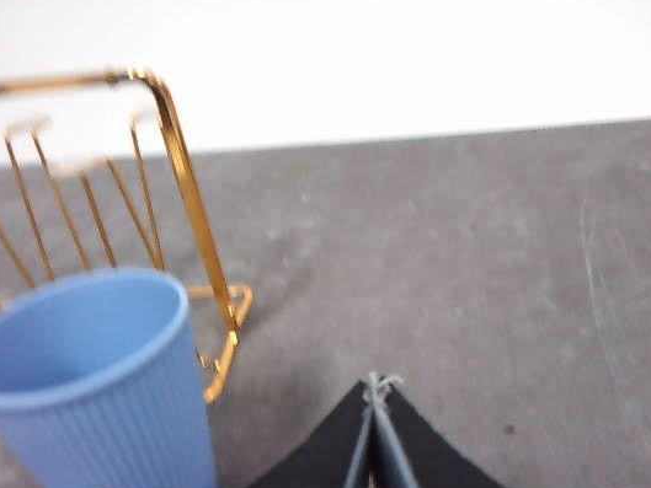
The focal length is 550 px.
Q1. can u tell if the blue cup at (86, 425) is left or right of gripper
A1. Hmm, left.

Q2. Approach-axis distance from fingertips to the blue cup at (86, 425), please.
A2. That'd be 4.2 centimetres.

